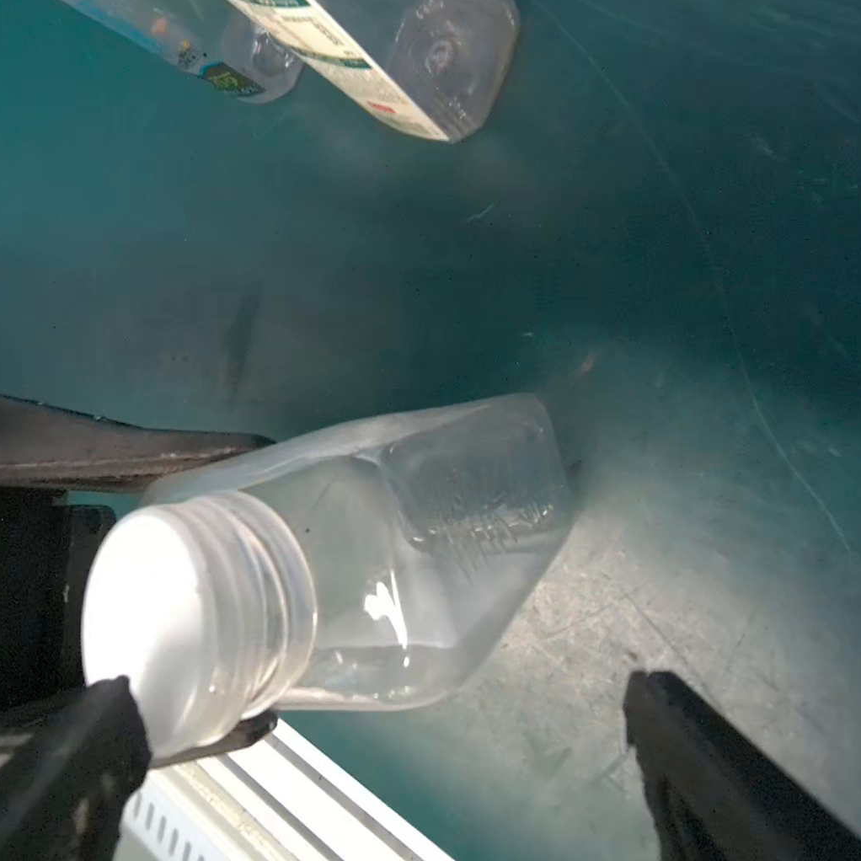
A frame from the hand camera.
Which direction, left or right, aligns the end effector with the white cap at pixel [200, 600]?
left
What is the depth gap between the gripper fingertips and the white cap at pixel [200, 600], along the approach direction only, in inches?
~0.2 in
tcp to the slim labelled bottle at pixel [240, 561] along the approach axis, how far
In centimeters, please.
~1.3 cm
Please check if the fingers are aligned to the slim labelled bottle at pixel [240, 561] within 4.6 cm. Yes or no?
yes
